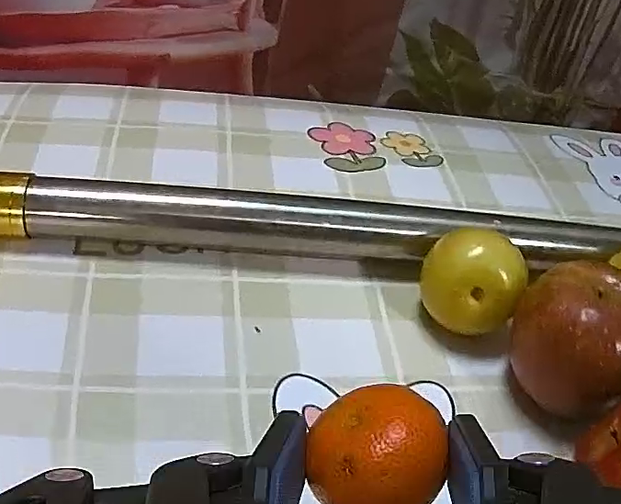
Point column 149, row 252 has a depth from the camera of 0.315 metres.
The camera sees point column 505, row 453 at a depth of 0.262 metres.
Weighing point column 525, row 69 against point column 280, row 301 for camera distance, the nearer is point column 280, row 301.
Point column 537, row 223 is farther from the camera than point column 511, row 486 by 0.227 metres.
The vector from point column 149, row 252 to point column 505, row 453 has a length of 0.181 metres.
A string stretched from point column 280, row 301 to point column 525, row 69 would measure 0.491 metres.
The distance between the camera and point column 408, row 475 comes out to 0.138 metres.
